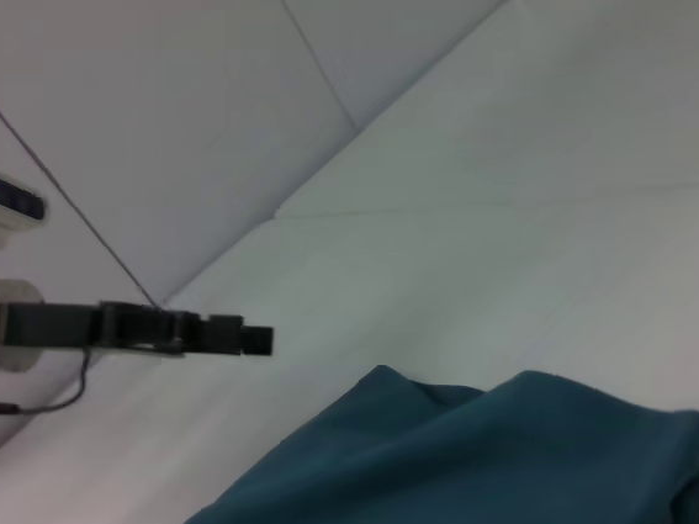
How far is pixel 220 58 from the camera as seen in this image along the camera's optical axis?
37.99 inches

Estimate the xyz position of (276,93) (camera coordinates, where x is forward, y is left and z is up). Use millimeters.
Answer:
(1012, 98, 227)

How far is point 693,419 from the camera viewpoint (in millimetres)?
335

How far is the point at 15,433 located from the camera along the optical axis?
2.805 feet

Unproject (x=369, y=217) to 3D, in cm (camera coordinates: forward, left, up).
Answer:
(78.6, -2.1, 4.7)

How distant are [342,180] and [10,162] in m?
0.38

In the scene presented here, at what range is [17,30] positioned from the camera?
2.755 feet

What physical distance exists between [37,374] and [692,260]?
0.72m

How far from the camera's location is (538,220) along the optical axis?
578mm

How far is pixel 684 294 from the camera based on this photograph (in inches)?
16.25

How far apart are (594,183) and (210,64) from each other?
56.2 centimetres

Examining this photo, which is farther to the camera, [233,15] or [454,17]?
[454,17]

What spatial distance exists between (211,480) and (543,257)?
11.14 inches

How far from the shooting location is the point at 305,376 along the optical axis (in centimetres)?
57.7

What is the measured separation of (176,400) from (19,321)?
12.04 inches

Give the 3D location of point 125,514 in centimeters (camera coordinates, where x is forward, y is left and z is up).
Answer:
(56.2, 16.7, -18.8)

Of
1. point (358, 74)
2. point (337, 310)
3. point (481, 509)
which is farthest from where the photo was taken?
point (358, 74)

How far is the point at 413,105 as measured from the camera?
1.04 m

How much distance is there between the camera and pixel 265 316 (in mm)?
726

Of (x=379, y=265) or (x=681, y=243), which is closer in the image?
(x=681, y=243)

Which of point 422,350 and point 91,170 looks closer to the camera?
point 422,350

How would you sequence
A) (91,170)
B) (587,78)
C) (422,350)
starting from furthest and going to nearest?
(91,170)
(587,78)
(422,350)

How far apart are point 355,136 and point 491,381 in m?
0.69
